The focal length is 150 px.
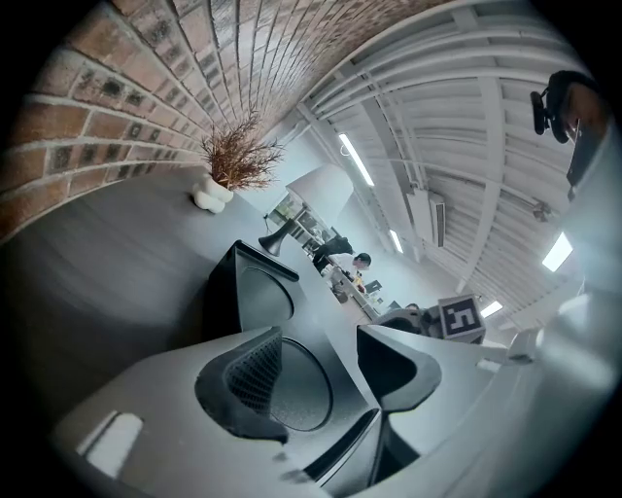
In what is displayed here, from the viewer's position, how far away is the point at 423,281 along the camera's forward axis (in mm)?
3664

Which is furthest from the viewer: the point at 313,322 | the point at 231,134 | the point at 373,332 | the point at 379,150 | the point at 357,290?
the point at 379,150

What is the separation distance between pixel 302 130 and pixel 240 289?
3.538m

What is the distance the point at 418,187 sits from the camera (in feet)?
6.731

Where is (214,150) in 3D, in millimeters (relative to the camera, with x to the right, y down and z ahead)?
(-239, -242, 270)

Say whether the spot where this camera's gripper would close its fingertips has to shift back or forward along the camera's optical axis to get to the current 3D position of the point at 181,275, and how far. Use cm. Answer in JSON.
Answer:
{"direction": "forward", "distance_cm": 5.1}

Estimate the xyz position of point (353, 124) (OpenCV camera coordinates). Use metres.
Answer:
(0.728, -2.386, 2.197)

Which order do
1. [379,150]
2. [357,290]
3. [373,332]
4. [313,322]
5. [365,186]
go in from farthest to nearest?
[365,186] > [379,150] > [357,290] > [313,322] > [373,332]

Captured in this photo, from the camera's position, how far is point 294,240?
101.4 centimetres

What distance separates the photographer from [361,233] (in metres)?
4.358

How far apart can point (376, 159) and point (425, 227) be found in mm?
1732

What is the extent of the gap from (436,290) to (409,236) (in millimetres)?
1753

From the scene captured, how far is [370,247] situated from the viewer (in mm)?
4695

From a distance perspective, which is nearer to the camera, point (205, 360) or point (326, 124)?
point (205, 360)

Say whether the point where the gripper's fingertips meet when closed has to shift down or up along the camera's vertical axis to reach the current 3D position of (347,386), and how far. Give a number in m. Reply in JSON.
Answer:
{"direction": "down", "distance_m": 0.108}

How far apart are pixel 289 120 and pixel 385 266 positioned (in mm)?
4623

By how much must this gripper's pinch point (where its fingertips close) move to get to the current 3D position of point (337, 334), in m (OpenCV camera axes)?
(0.064, 0.205, 0.309)

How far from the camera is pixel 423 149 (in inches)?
64.26

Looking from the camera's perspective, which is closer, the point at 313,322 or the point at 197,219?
the point at 313,322

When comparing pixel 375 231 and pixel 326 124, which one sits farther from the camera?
pixel 375 231

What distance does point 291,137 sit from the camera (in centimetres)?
274.4

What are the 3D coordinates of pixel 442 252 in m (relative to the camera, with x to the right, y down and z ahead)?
(3.357, 0.033, 3.130)

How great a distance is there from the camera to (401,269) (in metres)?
4.031

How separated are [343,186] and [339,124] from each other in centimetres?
318.1

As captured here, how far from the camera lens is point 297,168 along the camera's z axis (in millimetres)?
3233

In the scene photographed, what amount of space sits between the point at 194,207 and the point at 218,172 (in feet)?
0.349

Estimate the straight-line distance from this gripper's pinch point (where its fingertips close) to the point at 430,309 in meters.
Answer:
0.207
